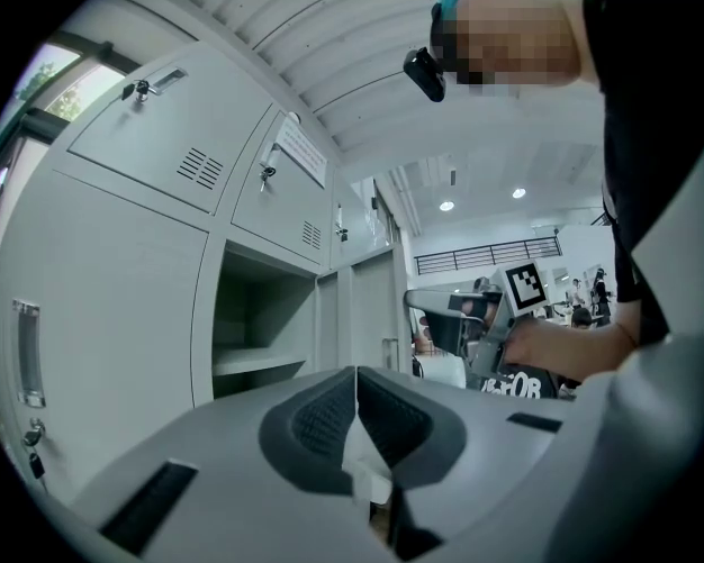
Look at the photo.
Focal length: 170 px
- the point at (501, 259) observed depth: 466 centimeters.
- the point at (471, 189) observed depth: 414 centimeters.
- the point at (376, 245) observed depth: 94 centimeters.
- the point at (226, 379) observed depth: 49 centimeters.
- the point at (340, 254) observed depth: 56 centimeters.
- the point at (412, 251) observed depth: 625 centimeters.
